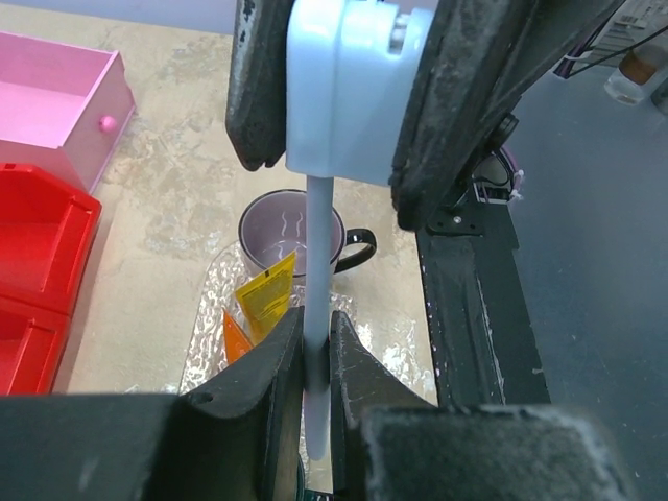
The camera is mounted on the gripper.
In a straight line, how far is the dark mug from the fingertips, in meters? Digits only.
0.247
